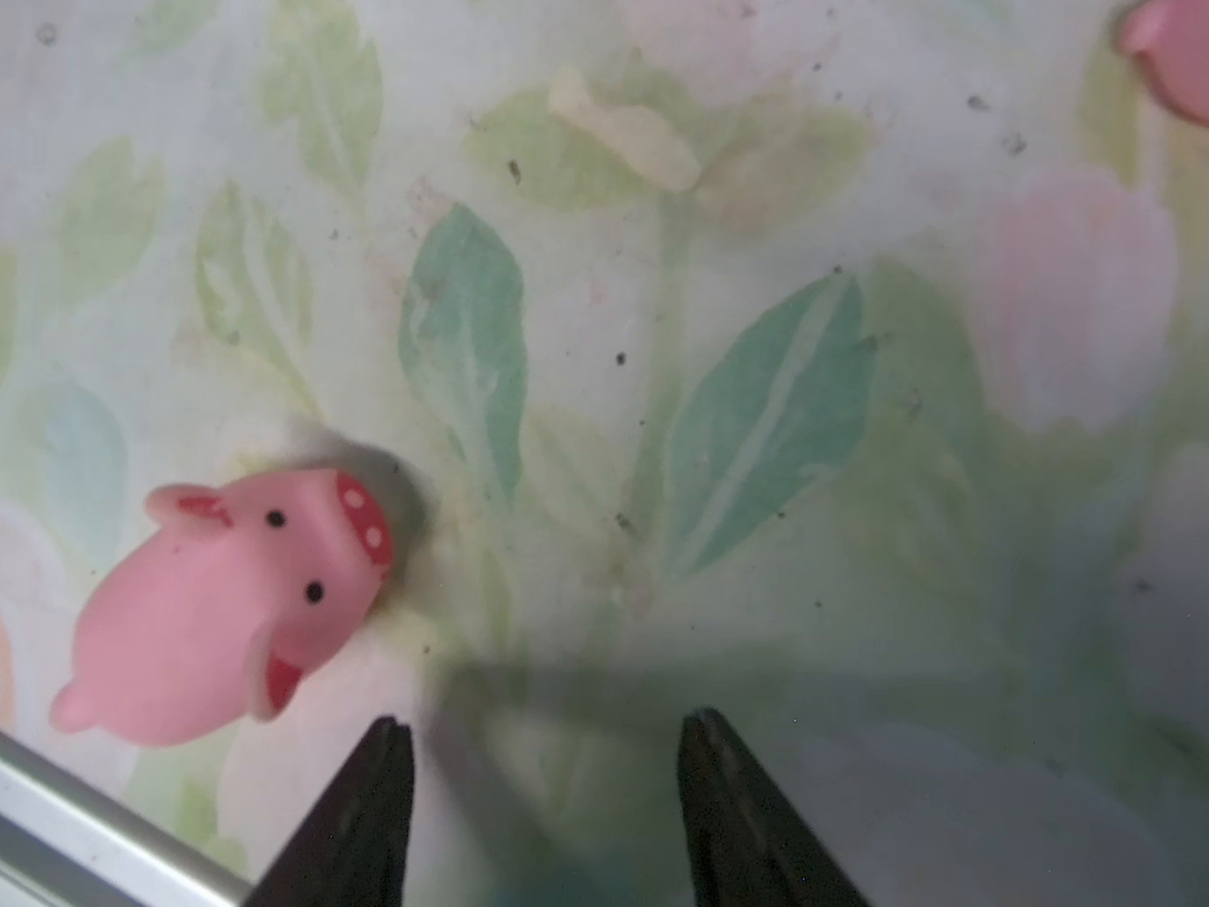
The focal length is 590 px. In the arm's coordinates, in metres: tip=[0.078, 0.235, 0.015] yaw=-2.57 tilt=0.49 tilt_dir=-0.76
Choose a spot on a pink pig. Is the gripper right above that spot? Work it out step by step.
Pink pig: at (244, 593)
Going straight down, the gripper lands at: (537, 713)
Gap right in the picture ~ -0.038 m
Gap up in the picture ~ 0.024 m
Picture right, in the arm's axes = (cos(yaw), sin(yaw)) = (cos(-2.57), sin(-2.57)) = (-0.841, -0.541)
Picture up, in the arm's axes = (-sin(yaw), cos(yaw)) = (0.541, -0.841)
Move = gap right * picture right + gap up * picture up = -0.038 * (-0.841, -0.541) + 0.024 * (0.541, -0.841) = (0.045, 0.000) m
Target = tip + move = (0.078, 0.235) + (0.045, 0.000) = (0.123, 0.235) m
Distance to move = sqrt(0.045**2 + 0.000**2) = 0.045 m
Lined up (within 0.02 m)? 0.045 >= 0.02, so no
